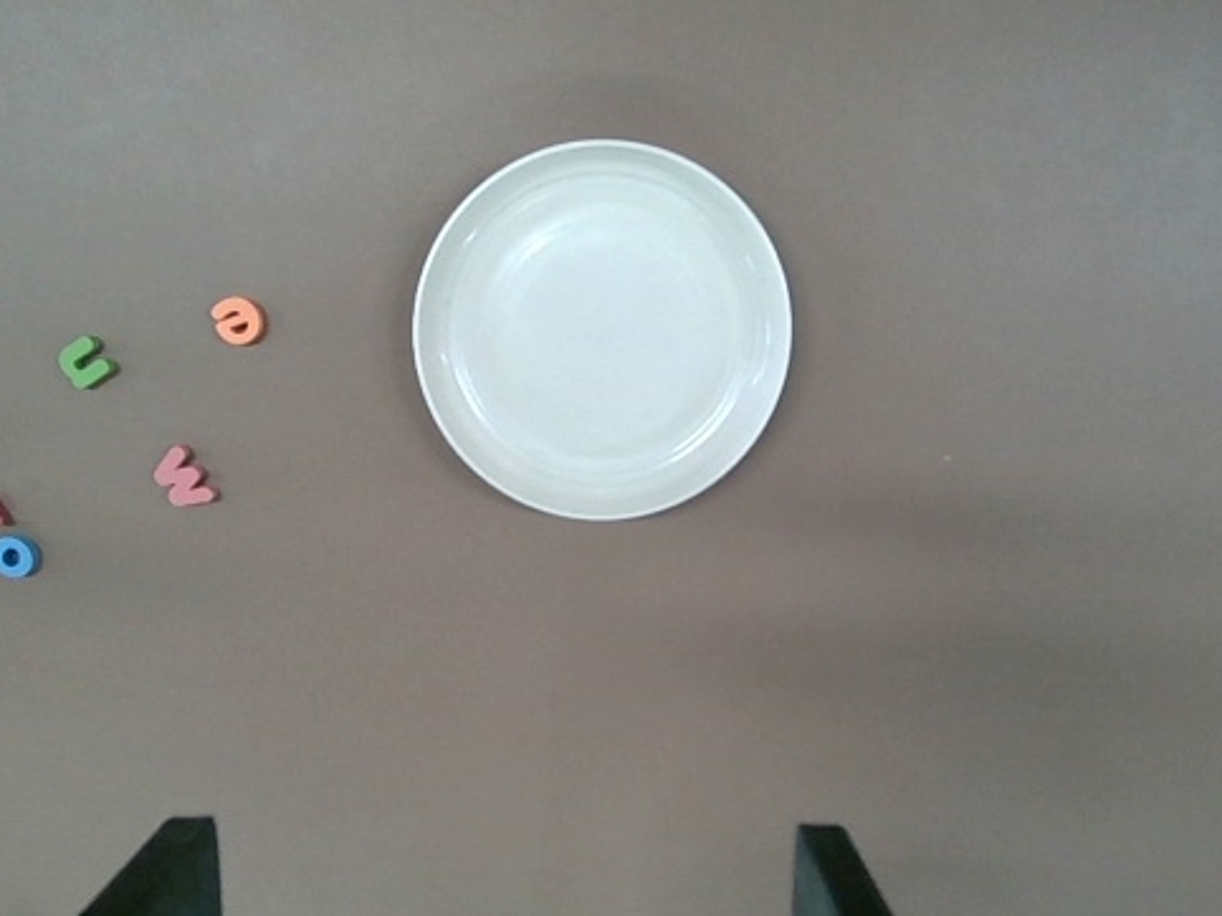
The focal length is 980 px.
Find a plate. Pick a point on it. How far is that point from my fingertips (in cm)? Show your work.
Where the fingertips would meet: at (516, 846), depth ≈ 16.4 cm
Plate: at (600, 322), depth ≈ 53.2 cm
Ahead = object depth - fingertip depth = 53.2 - 16.4 = 36.8 cm
Right of the fingertips ≈ 2.2 cm
Down from the fingertips ≈ -15.0 cm
Distance = sqrt(ahead^2 + right^2 + down^2) = sqrt(36.8^2 + 2.2^2 + (-15.0)^2) = 39.8 cm
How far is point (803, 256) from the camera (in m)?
0.528
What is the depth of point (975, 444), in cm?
54.9
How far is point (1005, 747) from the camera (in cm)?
58.7
